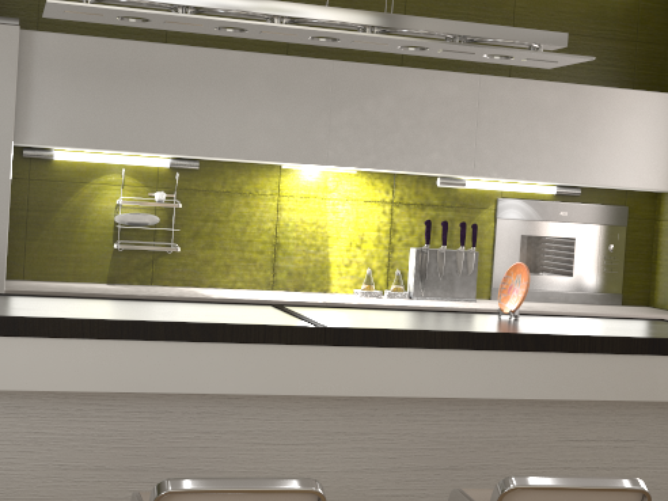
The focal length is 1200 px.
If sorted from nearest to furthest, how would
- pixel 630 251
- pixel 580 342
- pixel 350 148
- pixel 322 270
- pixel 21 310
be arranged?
1. pixel 21 310
2. pixel 580 342
3. pixel 350 148
4. pixel 322 270
5. pixel 630 251

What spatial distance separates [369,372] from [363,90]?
1.79 metres

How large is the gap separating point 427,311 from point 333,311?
1.28ft

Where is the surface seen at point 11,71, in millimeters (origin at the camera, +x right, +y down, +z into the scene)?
(-1184, -659, 4430)

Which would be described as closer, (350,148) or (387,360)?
(387,360)

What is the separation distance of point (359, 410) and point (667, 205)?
2.54 m

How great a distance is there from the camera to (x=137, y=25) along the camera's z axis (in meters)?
3.66

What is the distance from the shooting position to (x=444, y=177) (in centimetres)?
540

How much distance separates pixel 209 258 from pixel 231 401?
1.65m

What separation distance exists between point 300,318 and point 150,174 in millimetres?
1668

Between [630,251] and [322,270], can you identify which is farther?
[630,251]

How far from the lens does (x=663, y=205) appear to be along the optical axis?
222 inches

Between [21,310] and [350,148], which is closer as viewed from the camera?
[21,310]

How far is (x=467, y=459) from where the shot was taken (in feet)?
12.3

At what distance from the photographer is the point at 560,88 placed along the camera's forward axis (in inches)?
203

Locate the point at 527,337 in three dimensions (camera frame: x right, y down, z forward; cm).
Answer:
(57, 26, 356)

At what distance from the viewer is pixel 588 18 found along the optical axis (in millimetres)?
5545

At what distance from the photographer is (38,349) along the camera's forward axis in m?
3.19

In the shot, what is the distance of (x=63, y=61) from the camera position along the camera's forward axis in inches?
181

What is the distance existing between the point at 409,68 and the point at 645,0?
1384 mm

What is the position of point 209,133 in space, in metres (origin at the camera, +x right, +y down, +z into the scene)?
(-0.49, -0.46, 4.77)

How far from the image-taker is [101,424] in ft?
11.3

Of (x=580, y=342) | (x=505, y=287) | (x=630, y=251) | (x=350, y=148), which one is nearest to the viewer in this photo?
(x=580, y=342)
